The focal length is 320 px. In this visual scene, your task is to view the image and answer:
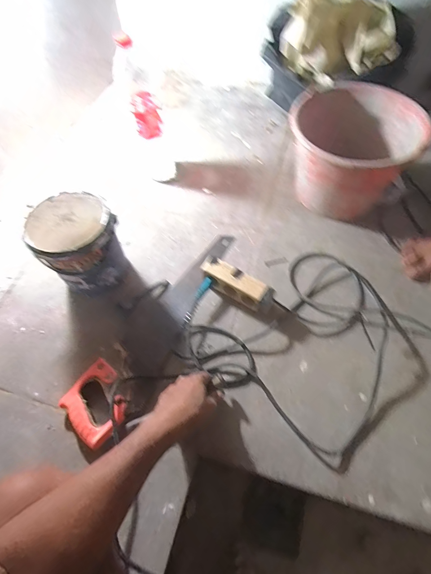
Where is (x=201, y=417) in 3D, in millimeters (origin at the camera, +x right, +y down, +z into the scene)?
(-21, 199, 489)

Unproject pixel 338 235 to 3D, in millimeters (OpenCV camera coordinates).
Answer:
(292, -123, 761)

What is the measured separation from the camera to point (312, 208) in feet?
2.586

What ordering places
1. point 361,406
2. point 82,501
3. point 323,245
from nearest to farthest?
point 82,501
point 361,406
point 323,245

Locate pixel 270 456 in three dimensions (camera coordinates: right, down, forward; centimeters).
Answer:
(9.2, 28.5, 53.7)

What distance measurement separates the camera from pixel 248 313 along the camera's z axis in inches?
25.81

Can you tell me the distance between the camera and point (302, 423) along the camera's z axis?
0.559 meters

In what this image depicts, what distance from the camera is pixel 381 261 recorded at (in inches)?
28.36

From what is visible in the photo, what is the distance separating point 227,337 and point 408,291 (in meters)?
0.389

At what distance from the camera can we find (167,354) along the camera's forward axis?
2.050 ft

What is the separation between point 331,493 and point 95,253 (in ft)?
1.856

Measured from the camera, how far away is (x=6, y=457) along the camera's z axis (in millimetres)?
555

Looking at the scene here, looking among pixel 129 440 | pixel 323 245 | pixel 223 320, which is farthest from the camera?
pixel 323 245

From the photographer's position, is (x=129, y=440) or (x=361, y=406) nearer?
(x=129, y=440)

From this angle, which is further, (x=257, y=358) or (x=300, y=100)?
(x=300, y=100)

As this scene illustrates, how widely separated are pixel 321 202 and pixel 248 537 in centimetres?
69.2

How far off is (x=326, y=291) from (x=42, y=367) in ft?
1.954

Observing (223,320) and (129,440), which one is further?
(223,320)

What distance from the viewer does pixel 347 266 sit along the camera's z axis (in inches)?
28.14

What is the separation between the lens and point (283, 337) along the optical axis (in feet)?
2.043

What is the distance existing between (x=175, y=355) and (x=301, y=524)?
1.215 ft

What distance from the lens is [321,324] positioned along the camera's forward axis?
2.140ft

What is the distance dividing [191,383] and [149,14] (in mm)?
1422
